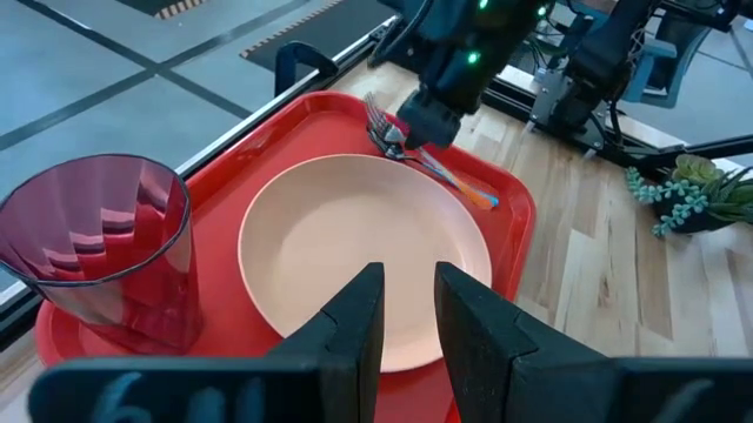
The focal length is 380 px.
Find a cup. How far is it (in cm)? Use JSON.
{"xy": [98, 235], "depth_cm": 25.0}
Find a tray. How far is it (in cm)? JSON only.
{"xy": [314, 129], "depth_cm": 53.1}
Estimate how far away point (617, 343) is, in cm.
41.2
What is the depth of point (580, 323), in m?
0.419
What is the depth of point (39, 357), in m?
0.289
